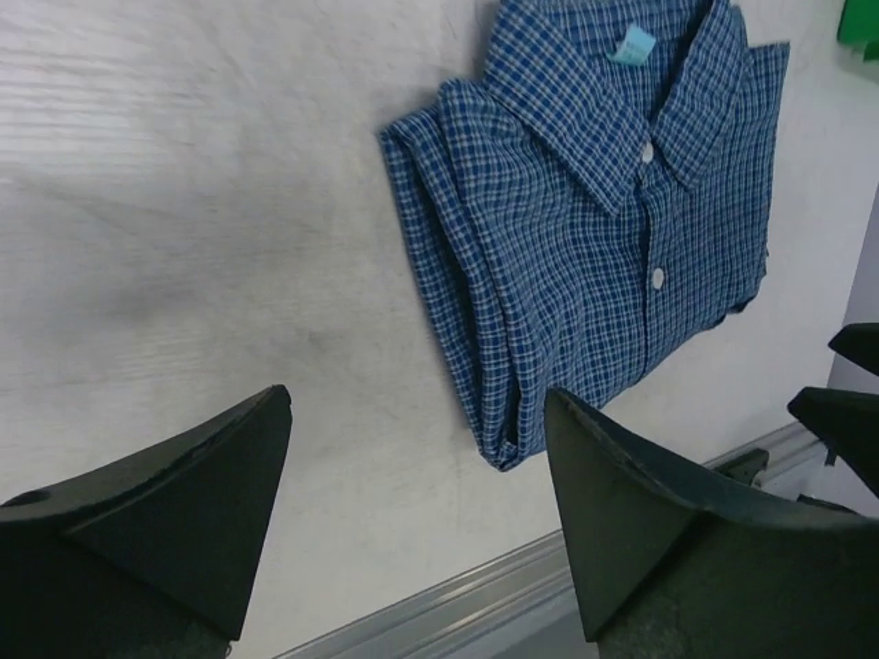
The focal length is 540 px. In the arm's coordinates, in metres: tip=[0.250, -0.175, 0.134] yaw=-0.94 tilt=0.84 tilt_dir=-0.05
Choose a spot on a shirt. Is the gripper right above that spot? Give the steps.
Shirt: pixel (604, 206)
Going straight down, the gripper lands at: (275, 313)
Gap right in the image: about 0.172 m
Gap up in the image: about 0.045 m
Image right, in the arm's axes = (cos(yaw), sin(yaw)) = (cos(-0.94), sin(-0.94)) = (0.590, -0.808)
Image up, in the arm's axes = (-sin(yaw), cos(yaw)) = (0.808, 0.590)
Move = gap right * image right + gap up * image up = 0.172 * (0.590, -0.808) + 0.045 * (0.808, 0.590) = (0.138, -0.112) m
Target = tip + move = (0.250, -0.175) + (0.138, -0.112) = (0.388, -0.287) m
Distance to move = sqrt(0.138^2 + (-0.112)^2) = 0.178 m
Lined up (within 0.02 m)? 0.178 >= 0.02, so no
